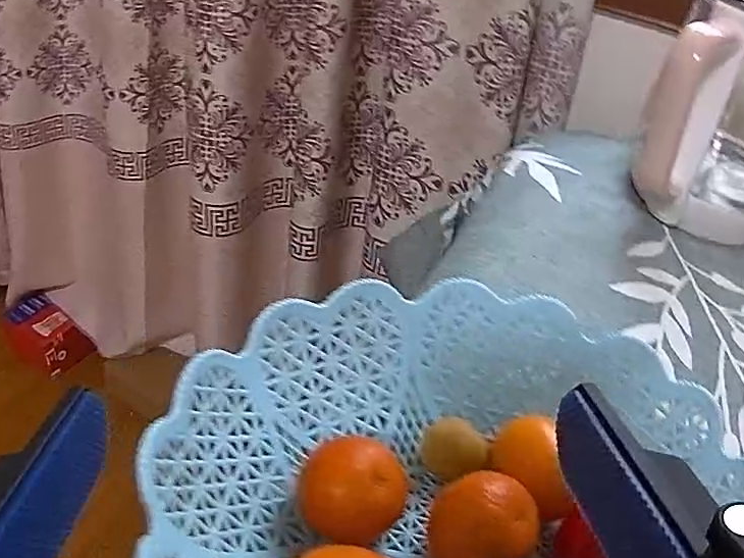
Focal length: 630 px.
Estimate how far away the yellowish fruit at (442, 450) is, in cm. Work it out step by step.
True size ~ 2.5 cm
Endpoints: (421, 459), (482, 435)
Size in the image = sqrt((482 - 421)**2 + (459 - 435)**2) = 66 px
Depth = focal length * true size / size in the image = 630 * 2.5 / 66 = 23.9 cm
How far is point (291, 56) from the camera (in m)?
0.738
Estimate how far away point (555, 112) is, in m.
0.670
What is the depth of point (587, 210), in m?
0.429
